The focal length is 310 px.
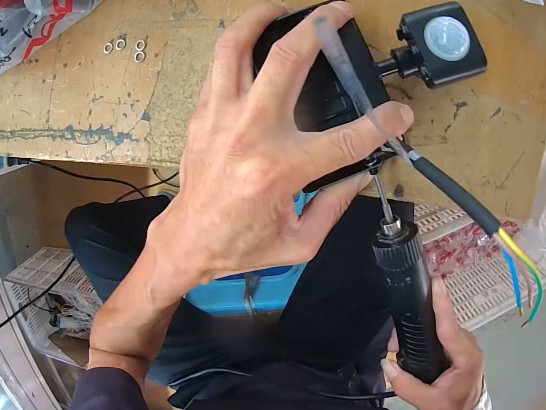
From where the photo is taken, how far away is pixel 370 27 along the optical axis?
16.9 centimetres

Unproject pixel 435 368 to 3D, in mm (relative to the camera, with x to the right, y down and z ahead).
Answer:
(141, 142, 214)

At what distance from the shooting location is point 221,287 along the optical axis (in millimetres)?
568

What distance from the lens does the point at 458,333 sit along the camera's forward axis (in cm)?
19.3

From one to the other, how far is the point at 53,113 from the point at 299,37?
0.658 feet

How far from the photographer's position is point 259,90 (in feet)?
0.443

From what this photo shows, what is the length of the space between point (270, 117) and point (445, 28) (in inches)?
3.94

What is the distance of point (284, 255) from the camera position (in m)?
0.172

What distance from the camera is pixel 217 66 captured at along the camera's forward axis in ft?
0.456

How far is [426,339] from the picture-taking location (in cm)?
20.5

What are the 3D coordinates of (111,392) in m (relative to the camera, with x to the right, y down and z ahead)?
(-0.145, 0.162, 0.206)

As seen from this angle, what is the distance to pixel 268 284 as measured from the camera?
1.790 ft

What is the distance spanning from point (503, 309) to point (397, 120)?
104.9 cm

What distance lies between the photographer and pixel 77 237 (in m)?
0.469

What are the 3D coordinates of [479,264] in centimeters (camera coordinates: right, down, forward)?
(81.1, 22.8, 99.4)

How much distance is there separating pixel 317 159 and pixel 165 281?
0.131 m

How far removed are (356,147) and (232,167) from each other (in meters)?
0.061
